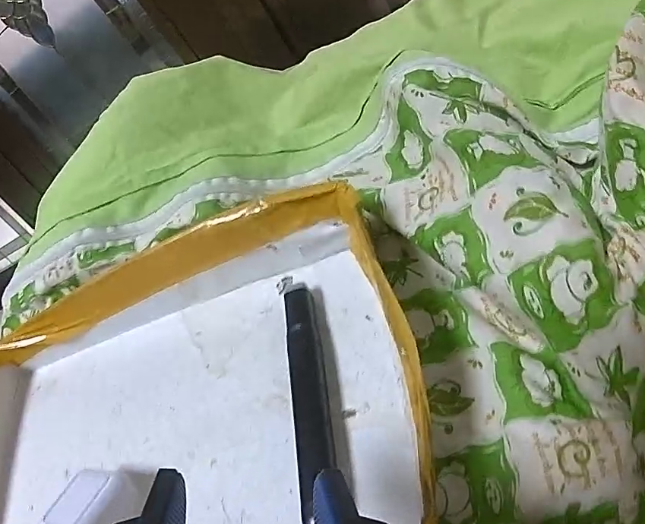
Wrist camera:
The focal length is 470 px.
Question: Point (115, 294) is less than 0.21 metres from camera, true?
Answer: No

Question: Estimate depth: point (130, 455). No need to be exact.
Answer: 0.22 metres or so.

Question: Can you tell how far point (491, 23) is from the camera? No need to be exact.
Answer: Roughly 0.33 metres.

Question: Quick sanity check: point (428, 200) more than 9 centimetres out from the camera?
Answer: Yes

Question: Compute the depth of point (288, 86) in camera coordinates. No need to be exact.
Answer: I'd estimate 0.40 metres.

